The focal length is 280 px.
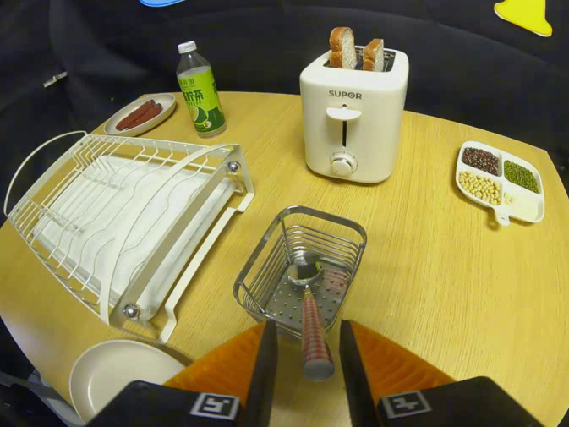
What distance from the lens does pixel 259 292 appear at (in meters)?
0.25

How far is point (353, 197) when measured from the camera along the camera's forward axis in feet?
1.14

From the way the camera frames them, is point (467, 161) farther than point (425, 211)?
Yes

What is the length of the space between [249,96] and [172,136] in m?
0.22

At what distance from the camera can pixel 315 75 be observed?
0.922ft

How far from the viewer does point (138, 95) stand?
2.747ft

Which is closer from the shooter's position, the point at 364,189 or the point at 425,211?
the point at 425,211

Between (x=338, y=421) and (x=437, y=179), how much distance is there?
14.27 inches

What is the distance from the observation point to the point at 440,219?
0.30 meters

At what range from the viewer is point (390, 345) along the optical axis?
0.10m

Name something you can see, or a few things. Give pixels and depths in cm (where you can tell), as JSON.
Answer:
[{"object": "wooden table", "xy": [464, 299], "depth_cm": 22.6}, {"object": "metal basket", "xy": [336, 283], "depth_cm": 25.7}, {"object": "toaster", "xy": [352, 117], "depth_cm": 27.1}, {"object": "spoon", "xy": [313, 316]}, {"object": "plate", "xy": [118, 379], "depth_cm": 19.8}, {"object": "wire dish rack", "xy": [127, 219]}]

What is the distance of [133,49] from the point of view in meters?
0.65

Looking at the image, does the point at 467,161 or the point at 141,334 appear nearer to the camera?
the point at 141,334

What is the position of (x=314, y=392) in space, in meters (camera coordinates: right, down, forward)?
(0.022, 0.177, 0.191)

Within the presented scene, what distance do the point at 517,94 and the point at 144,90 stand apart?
1.14 m

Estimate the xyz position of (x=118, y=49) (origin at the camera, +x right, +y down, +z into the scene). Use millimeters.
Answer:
(-595, -645, 657)

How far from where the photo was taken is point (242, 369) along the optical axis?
9.2cm

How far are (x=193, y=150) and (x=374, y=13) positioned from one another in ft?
1.62
